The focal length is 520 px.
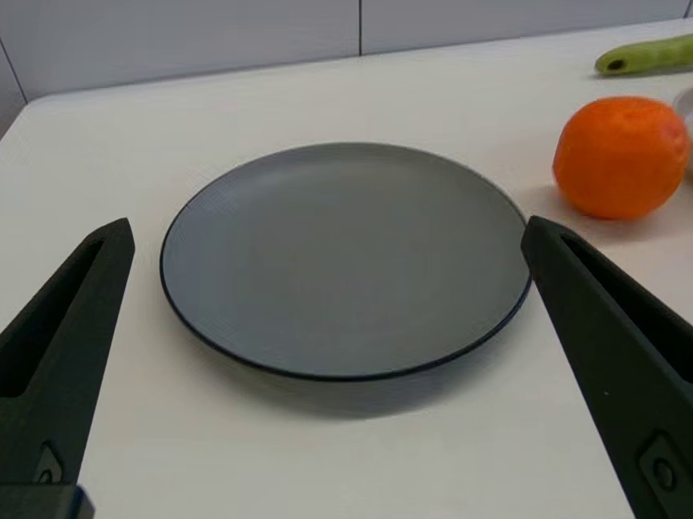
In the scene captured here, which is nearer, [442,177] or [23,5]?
[442,177]

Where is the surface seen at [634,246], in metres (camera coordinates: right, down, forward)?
(0.179, -0.008, 0.341)

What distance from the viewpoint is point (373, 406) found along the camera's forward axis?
0.253 m

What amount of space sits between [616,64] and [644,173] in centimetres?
27.2

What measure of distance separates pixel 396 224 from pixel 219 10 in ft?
1.205

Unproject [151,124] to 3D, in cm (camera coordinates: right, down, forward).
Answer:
(-19.5, -13.6, 50.1)

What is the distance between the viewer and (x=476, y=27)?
62.9cm

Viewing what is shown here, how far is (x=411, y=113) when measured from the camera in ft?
1.637

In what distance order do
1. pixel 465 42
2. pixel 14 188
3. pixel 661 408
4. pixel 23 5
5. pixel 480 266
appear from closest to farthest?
pixel 661 408 → pixel 480 266 → pixel 14 188 → pixel 23 5 → pixel 465 42

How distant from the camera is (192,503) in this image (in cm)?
21.5

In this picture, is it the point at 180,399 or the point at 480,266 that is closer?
the point at 180,399

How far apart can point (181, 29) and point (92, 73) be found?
0.118m

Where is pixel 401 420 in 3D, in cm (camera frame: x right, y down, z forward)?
(2.5, 7.6, 24.7)

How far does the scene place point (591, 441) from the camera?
0.239m

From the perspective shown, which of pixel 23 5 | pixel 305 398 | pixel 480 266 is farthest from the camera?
pixel 23 5

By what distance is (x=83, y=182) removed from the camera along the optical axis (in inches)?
16.51

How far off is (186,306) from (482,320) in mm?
158

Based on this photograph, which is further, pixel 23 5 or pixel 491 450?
pixel 23 5

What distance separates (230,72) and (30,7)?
8.70 inches

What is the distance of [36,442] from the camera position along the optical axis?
0.223ft

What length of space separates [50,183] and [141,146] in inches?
3.45

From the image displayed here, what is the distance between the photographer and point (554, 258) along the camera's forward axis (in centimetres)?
11.3

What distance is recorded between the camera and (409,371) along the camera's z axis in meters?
0.243
